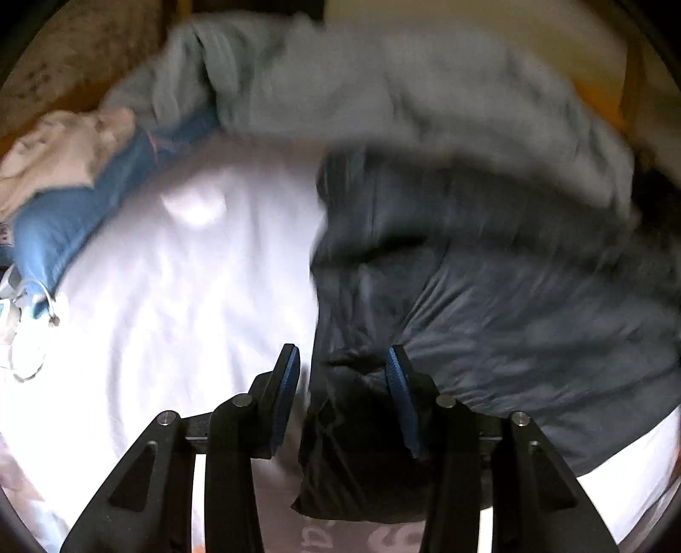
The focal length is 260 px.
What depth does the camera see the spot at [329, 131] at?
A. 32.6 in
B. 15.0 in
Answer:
B.
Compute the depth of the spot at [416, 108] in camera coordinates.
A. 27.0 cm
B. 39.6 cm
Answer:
B.
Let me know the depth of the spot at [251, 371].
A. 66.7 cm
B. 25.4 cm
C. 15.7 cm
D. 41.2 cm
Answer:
C.
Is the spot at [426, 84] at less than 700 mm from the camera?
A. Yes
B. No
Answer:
A.
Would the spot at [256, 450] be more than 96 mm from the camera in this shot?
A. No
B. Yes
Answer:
A.
